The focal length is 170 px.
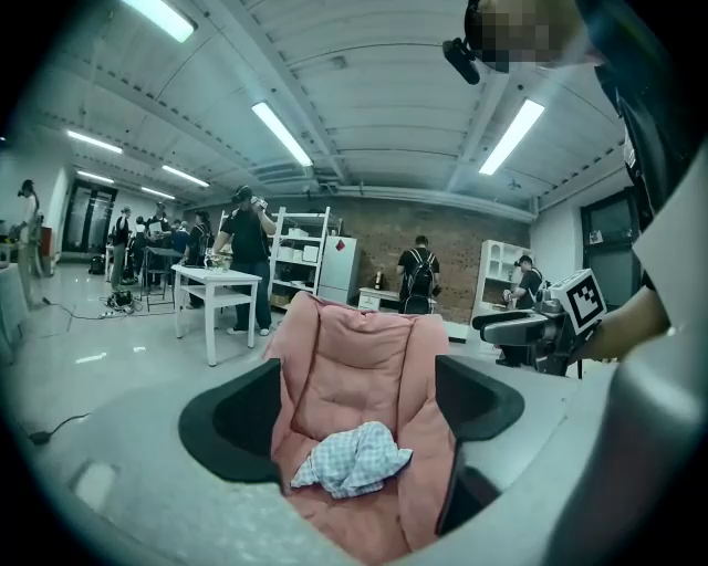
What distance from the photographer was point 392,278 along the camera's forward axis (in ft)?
9.938

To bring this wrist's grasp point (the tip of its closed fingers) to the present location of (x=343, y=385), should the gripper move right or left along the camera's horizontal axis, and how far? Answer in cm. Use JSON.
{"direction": "left", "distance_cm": 5.6}

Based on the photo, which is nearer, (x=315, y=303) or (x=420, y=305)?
(x=315, y=303)

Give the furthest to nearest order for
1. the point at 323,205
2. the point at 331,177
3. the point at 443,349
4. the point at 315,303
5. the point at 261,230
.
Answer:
the point at 323,205
the point at 331,177
the point at 261,230
the point at 315,303
the point at 443,349

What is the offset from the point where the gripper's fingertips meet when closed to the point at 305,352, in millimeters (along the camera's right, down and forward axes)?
(-193, 221, 456)

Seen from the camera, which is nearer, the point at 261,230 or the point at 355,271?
the point at 261,230

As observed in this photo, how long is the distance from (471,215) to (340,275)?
2703 millimetres

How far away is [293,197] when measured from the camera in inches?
137.32

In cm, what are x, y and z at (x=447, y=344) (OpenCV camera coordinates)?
(32.5, 24.0, 53.0)

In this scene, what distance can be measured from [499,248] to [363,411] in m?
3.192

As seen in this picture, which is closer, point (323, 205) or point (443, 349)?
point (443, 349)

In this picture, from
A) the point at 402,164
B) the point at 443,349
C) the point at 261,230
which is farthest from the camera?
the point at 402,164

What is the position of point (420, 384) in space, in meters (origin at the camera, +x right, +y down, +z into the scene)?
(0.210, 0.350, 0.471)

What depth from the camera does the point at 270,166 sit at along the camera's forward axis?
104.01 inches

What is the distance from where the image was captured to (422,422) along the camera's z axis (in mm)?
363

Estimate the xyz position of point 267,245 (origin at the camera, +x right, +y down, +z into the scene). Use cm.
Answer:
(-102.9, -36.4, 177.3)

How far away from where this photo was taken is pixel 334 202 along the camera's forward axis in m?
3.279

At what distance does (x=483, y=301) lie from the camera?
8.207 ft

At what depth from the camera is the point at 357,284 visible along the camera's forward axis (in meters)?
3.159

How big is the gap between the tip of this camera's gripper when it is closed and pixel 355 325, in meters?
0.536

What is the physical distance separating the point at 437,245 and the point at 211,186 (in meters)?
5.664

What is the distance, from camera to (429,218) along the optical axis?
2.874 meters

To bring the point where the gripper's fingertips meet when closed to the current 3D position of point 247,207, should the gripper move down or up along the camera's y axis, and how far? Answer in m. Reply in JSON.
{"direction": "up", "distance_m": 0.799}

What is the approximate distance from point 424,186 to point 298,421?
362.1 centimetres

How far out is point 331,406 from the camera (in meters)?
0.505

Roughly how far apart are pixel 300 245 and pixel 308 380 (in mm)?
2848

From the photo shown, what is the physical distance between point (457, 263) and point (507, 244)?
3.172 ft
